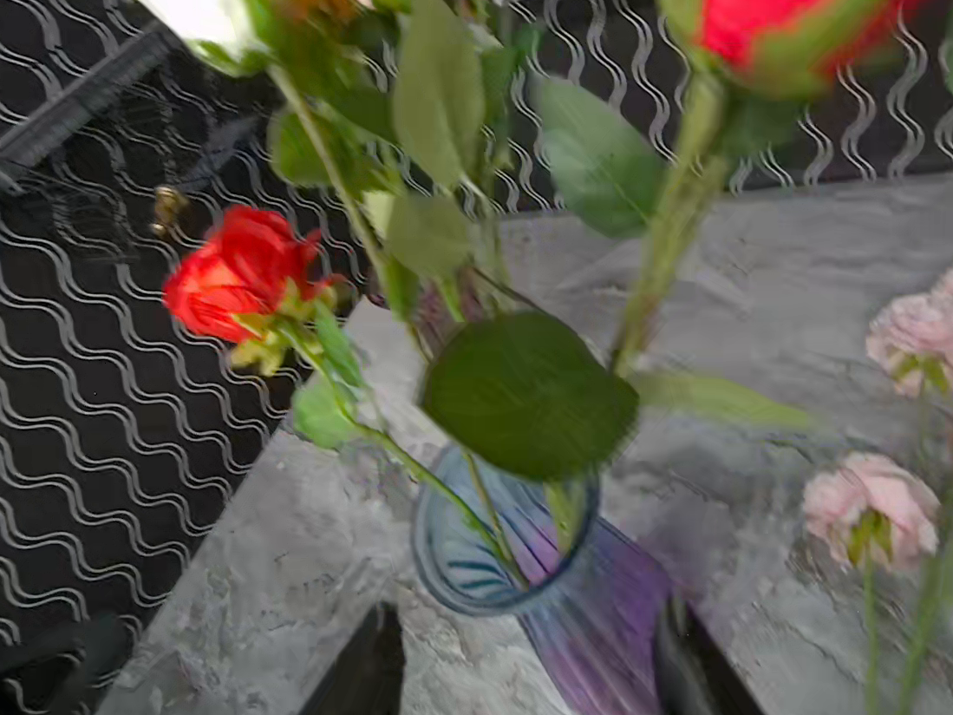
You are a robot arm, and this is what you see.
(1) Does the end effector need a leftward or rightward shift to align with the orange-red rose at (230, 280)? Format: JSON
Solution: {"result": "left"}
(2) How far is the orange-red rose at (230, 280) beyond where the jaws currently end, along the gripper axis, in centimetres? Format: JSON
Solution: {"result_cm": 19.2}
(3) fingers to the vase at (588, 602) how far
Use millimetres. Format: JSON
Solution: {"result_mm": 238}
